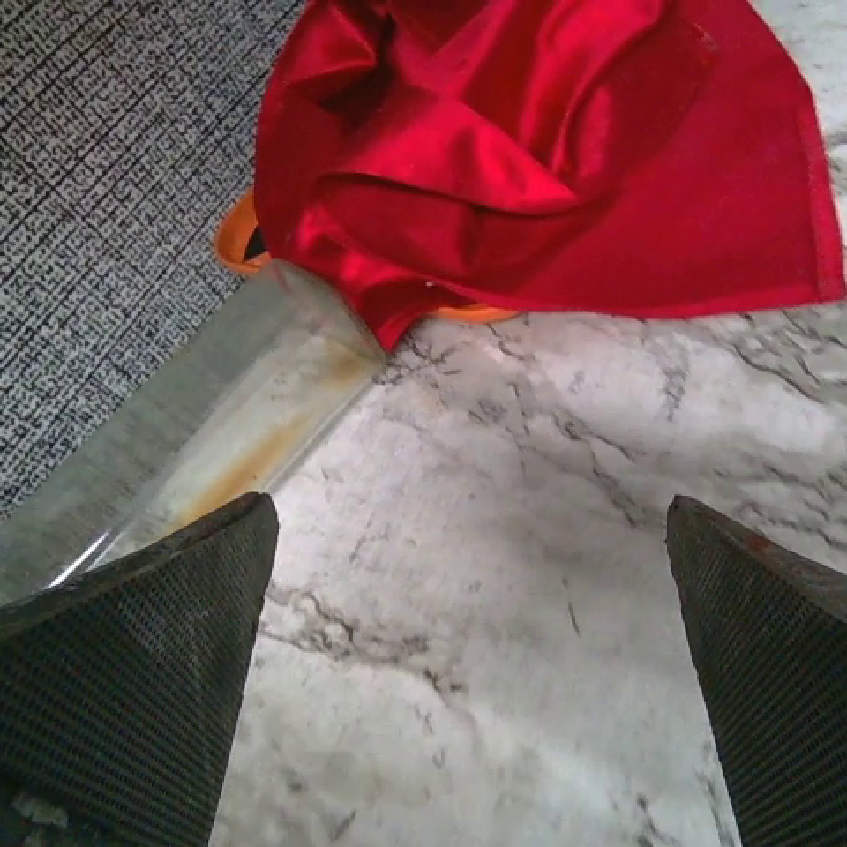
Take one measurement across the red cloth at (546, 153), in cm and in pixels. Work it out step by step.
Physical size ≈ 26.1 cm
Edges: (254, 185), (815, 125)
Size in pixels = sqrt((815 - 254)^2 + (185 - 125)^2) = 564 px
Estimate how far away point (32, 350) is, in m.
0.329
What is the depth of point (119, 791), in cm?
8.8
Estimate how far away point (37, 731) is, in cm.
7.3
